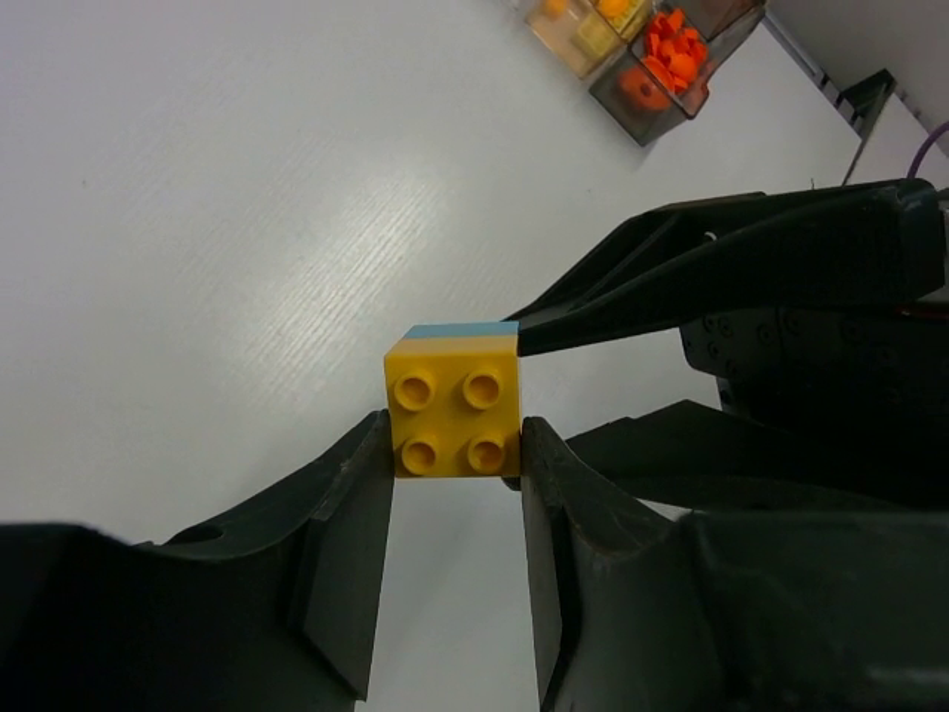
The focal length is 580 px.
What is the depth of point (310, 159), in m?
0.410
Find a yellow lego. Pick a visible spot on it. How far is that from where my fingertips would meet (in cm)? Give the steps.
Where the fingertips would meet: at (455, 427), depth: about 14.9 cm
Yellow lego: at (452, 386), depth: about 13.8 cm
Ahead = object depth - fingertip depth = 13.8 - 14.9 = -1.1 cm
Right of the fingertips: about 0.0 cm
Down from the fingertips: about -1.1 cm
Total distance = sqrt(ahead^2 + right^2 + down^2) = sqrt((-1.1)^2 + 0.0^2 + (-1.1)^2) = 1.6 cm
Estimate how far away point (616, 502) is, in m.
0.089
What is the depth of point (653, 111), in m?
0.496
